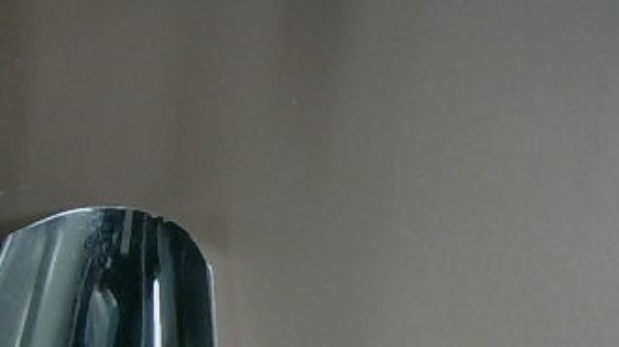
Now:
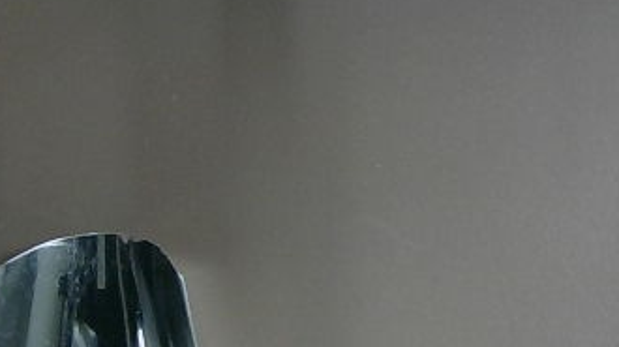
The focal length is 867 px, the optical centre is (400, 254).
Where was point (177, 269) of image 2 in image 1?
[204, 255]
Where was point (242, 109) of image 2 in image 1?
[292, 102]
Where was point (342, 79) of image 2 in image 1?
[398, 86]
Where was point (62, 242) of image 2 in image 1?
[88, 212]
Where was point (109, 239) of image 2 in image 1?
[137, 214]
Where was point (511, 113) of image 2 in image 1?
[563, 146]
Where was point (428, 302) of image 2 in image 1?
[451, 325]
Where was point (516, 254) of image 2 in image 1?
[547, 288]
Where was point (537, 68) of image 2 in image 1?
[596, 105]
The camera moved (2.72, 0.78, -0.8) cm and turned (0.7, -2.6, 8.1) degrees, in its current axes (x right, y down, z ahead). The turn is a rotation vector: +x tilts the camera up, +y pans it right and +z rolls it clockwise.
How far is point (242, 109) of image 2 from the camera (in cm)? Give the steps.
Same point in image 1: (292, 102)
Lens distortion: small
With the camera's turn undone = (292, 102) rotated by (-0.7, 2.6, -8.1) degrees = (312, 127)
Shift in x = 312 - 242 = 70 px
Pixels from centre = 312 - 400 = -88 px
Depth = (focal length · move right - pixels from centre · move ahead) / shift = (867 · 2.72 - (-88) · (-0.8)) / 70 = (2358.24 - 70.4) / 70 = 2287.84 / 70 = 32.7 cm
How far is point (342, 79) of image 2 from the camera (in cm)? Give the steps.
Same point in image 1: (398, 86)
Lens distortion: small
With the camera's turn undone = (398, 86) rotated by (-0.7, 2.6, -8.1) degrees = (414, 96)
Shift in x = 414 - 342 = 72 px
Pixels from centre = 414 - 400 = 14 px
Depth = (focal length · move right - pixels from centre · move ahead) / shift = (867 · 2.72 - 14 · (-0.8)) / 72 = (2358.24 - (-11.2)) / 72 = 2369.44 / 72 = 32.9 cm
